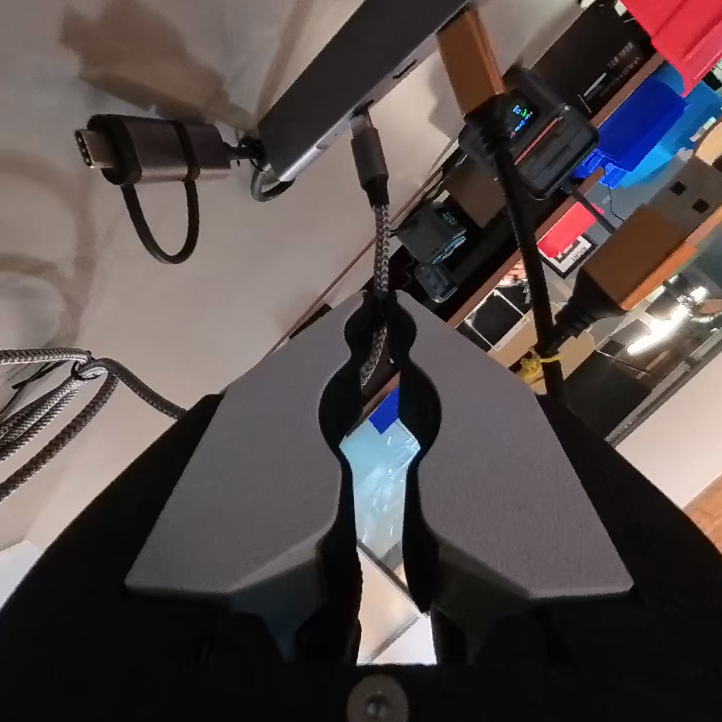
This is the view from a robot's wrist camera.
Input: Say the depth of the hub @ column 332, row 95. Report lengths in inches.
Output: It's 5.8 inches away.
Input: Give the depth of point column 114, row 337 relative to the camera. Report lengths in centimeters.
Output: Looks like 23.4 centimeters.
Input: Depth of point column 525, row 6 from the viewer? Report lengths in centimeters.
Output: 31.3 centimeters, roughly.
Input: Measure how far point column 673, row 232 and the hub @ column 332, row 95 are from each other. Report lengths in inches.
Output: Close to 3.9 inches.
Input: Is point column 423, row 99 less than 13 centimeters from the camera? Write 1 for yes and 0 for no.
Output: 0
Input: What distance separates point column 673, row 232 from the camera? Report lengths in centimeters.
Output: 9.9 centimeters, roughly.
